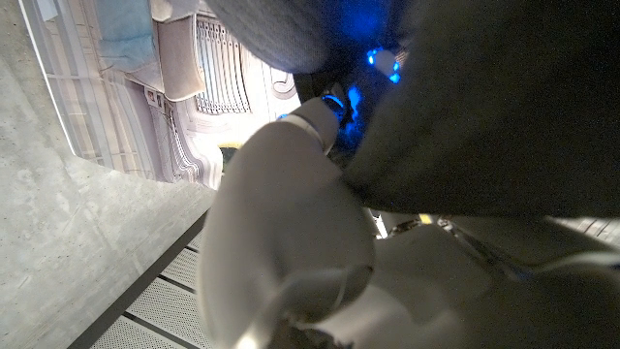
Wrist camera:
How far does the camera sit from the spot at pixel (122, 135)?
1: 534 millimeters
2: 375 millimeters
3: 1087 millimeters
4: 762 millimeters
4: 762 millimeters
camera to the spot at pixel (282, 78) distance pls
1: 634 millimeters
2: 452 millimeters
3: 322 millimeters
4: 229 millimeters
2: 452 millimeters
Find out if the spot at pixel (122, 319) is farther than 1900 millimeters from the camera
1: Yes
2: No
2: No
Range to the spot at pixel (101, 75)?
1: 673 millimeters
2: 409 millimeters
1: 673 millimeters
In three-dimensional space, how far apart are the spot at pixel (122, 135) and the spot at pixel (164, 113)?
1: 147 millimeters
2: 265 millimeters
2: 265 millimeters
